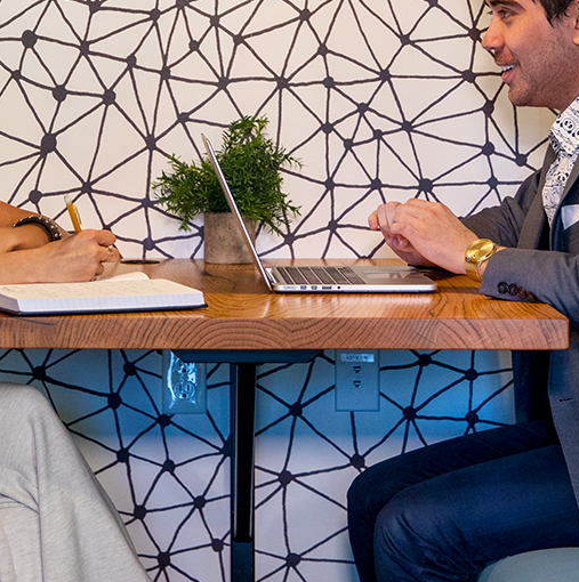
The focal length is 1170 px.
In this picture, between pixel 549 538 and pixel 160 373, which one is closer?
pixel 549 538

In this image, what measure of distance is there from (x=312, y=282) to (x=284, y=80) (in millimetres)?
609

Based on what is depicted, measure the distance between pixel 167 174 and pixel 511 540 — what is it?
0.95 meters

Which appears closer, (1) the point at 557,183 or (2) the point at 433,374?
(1) the point at 557,183

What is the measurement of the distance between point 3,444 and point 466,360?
3.20 ft

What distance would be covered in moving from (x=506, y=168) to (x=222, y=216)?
1.85ft

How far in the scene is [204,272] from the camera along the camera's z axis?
6.69 ft

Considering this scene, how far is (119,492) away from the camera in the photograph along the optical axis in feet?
7.33

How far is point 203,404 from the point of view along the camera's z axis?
2238mm

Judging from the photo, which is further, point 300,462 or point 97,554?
point 300,462

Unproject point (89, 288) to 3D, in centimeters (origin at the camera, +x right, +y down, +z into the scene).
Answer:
(-27, 0, 158)

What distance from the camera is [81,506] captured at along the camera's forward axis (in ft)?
5.49

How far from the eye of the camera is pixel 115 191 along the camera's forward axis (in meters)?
2.23

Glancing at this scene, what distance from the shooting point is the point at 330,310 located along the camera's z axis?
59.9 inches

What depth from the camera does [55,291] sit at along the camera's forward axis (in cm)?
154

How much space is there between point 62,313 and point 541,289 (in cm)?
65

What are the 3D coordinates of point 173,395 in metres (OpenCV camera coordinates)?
(-0.22, 0.20, 2.23)

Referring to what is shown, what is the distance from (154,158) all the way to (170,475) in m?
0.61

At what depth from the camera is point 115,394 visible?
7.32ft

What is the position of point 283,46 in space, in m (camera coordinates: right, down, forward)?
(-0.01, -0.46, 2.24)

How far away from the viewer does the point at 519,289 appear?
164 centimetres
